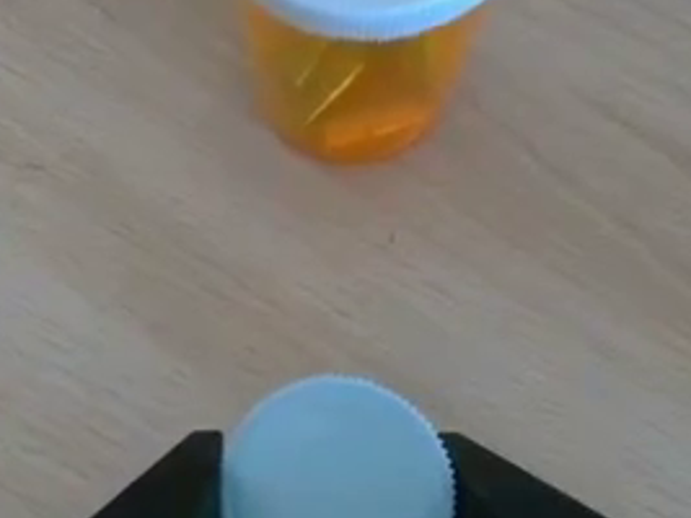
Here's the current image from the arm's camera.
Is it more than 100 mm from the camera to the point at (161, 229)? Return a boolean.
True
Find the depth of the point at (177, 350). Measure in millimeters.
158 mm
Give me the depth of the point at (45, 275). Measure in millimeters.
161 mm
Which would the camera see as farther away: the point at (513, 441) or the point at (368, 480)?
The point at (513, 441)
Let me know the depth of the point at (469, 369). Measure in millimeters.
158 mm
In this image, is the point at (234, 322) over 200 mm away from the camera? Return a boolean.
False
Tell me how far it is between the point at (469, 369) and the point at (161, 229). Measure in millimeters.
65 mm
